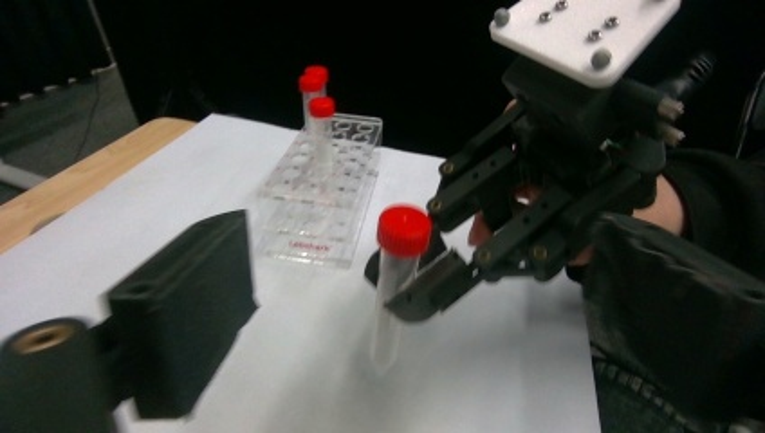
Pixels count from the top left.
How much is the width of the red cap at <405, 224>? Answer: Approximately 2.1 cm.
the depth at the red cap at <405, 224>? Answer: Approximately 15.7 cm.
